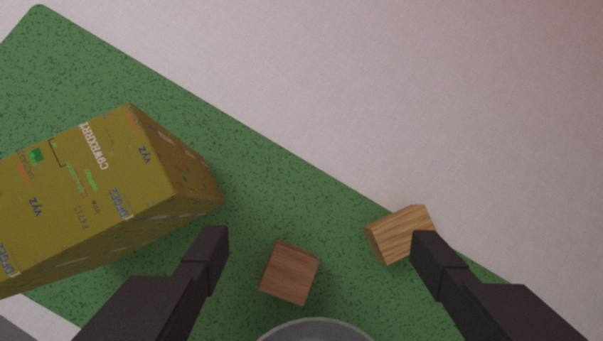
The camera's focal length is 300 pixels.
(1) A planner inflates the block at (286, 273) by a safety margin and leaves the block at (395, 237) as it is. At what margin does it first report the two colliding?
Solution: 6.0 cm
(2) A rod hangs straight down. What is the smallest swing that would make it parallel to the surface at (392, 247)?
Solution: 90 degrees
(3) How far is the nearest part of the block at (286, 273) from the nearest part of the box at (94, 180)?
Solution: 6.4 cm
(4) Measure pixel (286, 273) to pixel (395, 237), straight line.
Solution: 11.4 cm
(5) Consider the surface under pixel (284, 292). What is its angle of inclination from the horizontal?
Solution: 0 degrees
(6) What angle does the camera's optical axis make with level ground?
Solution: 81 degrees
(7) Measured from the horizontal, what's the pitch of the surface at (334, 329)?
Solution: 54 degrees
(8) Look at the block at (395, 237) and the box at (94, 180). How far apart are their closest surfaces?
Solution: 14.8 cm
